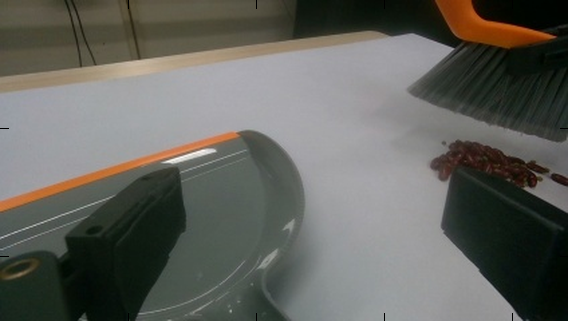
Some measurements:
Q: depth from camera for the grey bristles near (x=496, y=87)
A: 9.7 in
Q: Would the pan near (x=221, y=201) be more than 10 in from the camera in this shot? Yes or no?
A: no
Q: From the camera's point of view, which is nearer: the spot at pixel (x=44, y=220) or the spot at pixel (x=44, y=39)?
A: the spot at pixel (x=44, y=220)
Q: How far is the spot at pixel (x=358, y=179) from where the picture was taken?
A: 9.4 in
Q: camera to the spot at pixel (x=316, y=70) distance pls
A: 16.3 in
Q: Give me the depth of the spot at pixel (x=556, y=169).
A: 11.1 in
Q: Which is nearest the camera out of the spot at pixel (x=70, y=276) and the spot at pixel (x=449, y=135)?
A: the spot at pixel (x=70, y=276)
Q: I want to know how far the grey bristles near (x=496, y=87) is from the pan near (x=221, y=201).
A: 9.7 in
